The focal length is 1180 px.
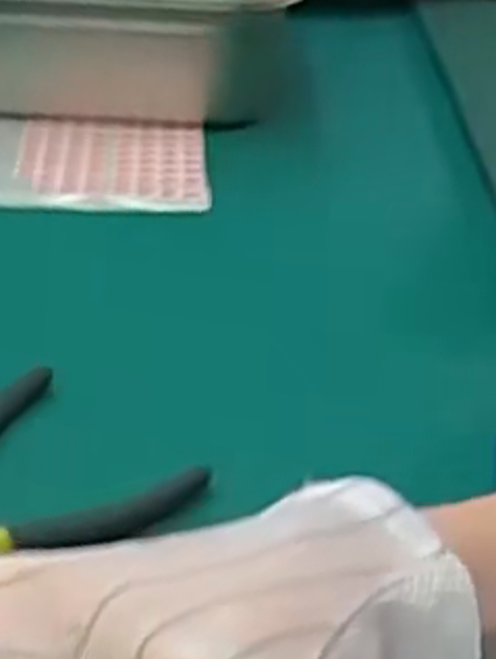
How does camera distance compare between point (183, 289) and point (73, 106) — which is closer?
point (73, 106)

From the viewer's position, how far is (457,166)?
0.72m

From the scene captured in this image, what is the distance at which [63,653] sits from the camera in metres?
0.18

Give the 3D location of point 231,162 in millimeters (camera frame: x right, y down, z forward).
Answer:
(-10, -99, 710)

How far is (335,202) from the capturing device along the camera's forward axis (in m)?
0.74

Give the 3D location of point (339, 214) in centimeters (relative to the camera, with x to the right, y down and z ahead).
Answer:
(5.6, -7.1, 74.4)

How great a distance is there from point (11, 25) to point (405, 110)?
23.1 cm

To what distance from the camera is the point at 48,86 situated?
670 mm

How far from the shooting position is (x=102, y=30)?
0.64 m

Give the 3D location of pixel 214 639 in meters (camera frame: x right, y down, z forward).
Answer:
(-0.005, 0.047, 0.177)

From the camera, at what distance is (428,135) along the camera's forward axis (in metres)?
0.71

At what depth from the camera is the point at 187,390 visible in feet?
2.81

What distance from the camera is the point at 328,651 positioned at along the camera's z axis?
186 mm

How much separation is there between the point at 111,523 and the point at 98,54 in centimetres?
32.8

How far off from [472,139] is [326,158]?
0.284ft

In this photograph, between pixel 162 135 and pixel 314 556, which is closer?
pixel 314 556

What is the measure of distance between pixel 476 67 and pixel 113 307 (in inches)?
11.04

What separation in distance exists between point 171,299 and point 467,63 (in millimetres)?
242

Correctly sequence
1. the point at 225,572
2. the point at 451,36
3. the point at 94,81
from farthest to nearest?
the point at 451,36
the point at 94,81
the point at 225,572

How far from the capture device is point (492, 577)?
27.2 cm

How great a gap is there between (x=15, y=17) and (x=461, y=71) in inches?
10.49

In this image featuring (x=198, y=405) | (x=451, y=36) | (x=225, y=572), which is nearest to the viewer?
(x=225, y=572)

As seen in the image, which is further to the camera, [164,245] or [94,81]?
[164,245]
